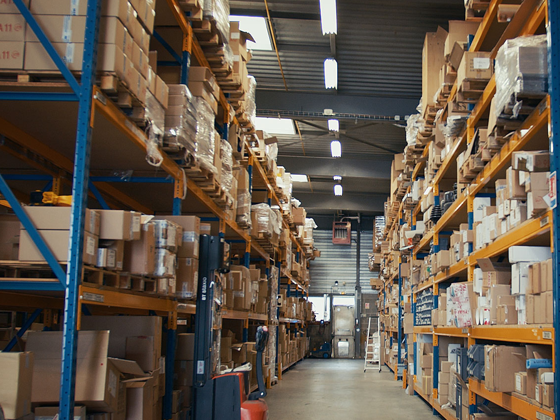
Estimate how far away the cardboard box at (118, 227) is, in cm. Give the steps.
Opposite edges: (100, 224), (140, 226)
Real size ≈ 28.0 cm
Size in pixels = √((140 − 100)² + (226 − 224)²) = 40 px
Focal length ≈ 600 px
Depth = focal length × real size ÷ size in pixels = 600 × 28.0 ÷ 40 = 420.0 cm
